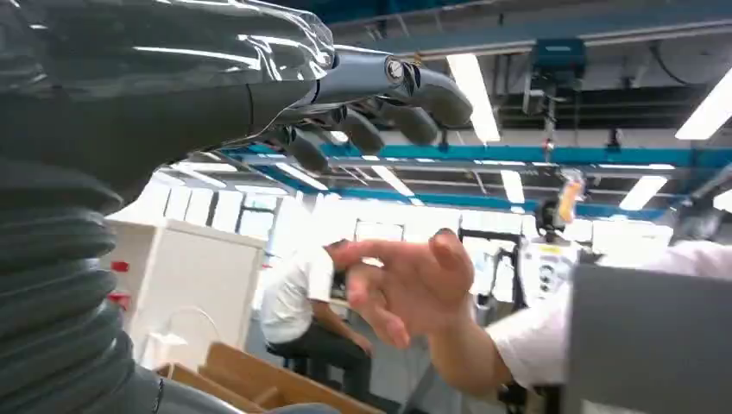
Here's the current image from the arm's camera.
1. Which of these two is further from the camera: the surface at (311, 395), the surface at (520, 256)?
surface at (520, 256)
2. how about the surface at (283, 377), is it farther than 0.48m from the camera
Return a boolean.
False
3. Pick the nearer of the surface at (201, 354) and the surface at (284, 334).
surface at (201, 354)
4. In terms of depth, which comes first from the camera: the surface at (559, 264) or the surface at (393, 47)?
surface at (559, 264)
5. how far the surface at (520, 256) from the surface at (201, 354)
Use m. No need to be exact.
1.5
